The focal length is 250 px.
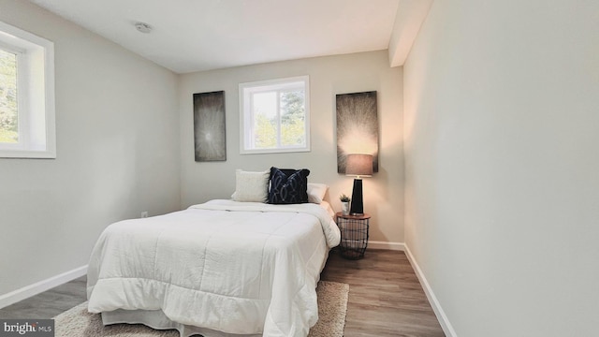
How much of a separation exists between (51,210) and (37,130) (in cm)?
75

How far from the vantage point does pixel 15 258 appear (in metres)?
2.06

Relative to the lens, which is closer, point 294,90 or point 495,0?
point 495,0

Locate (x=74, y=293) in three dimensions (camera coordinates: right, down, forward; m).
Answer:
(-1.97, 1.09, 2.16)

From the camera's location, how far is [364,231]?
310 cm

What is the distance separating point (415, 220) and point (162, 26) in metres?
3.37

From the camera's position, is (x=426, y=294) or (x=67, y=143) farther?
(x=67, y=143)

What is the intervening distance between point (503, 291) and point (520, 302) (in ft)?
0.37

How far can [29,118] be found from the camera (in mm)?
2279

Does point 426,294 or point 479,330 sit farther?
point 426,294

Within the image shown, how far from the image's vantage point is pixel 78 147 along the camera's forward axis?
8.36ft

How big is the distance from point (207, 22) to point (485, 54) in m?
2.55

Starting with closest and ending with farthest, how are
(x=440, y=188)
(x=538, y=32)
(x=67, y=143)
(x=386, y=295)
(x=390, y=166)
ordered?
1. (x=538, y=32)
2. (x=440, y=188)
3. (x=386, y=295)
4. (x=67, y=143)
5. (x=390, y=166)

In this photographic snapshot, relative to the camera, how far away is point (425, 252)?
2125mm

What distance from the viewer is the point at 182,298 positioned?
4.92 feet

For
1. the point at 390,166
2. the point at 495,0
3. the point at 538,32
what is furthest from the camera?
the point at 390,166

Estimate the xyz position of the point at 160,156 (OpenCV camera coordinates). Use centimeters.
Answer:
(-204, -17, 363)

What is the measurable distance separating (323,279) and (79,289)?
2.23 m

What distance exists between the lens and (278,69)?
3.59 m

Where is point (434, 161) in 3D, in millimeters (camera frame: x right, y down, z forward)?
(1028, -53, 1874)

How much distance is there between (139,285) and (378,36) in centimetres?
329

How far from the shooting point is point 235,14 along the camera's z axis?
2.45 metres

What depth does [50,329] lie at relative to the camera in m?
1.57
